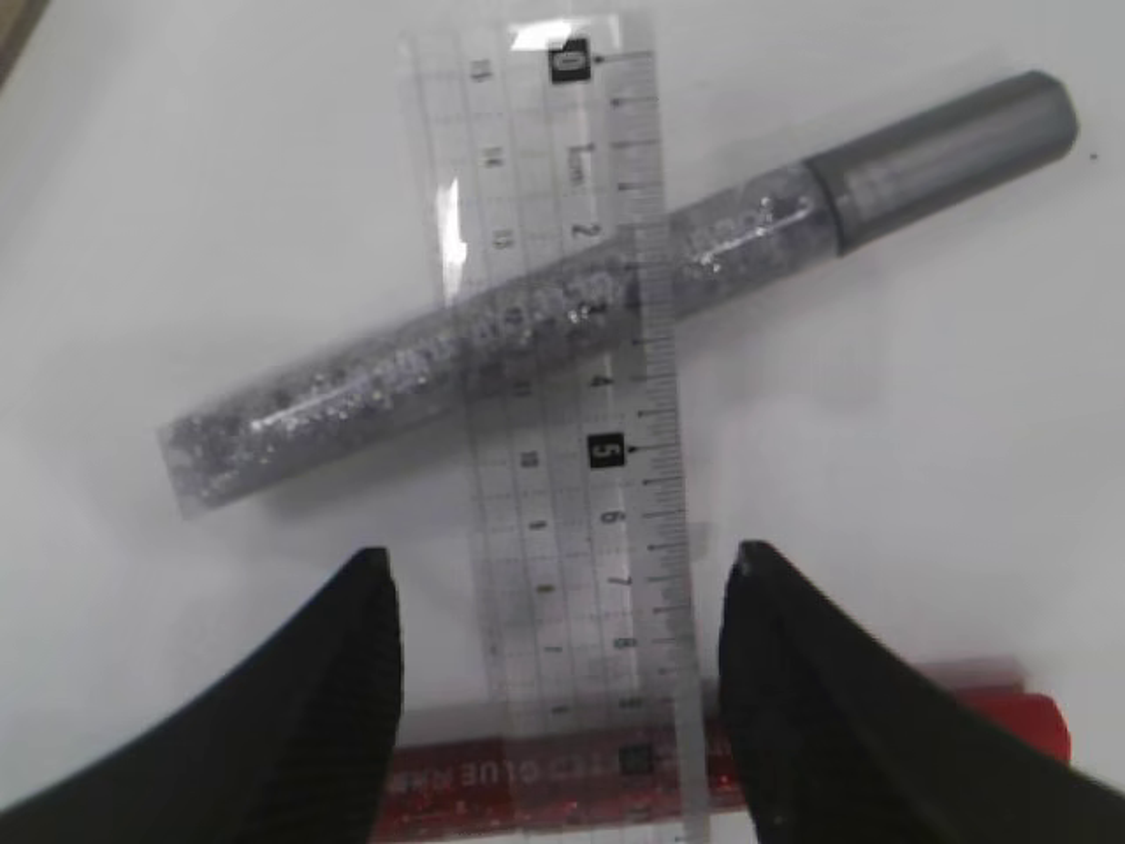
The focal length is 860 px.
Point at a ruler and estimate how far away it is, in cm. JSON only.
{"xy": [540, 113], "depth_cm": 10.4}
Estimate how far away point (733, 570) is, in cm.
11.1
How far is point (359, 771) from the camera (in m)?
0.098
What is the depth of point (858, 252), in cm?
12.5
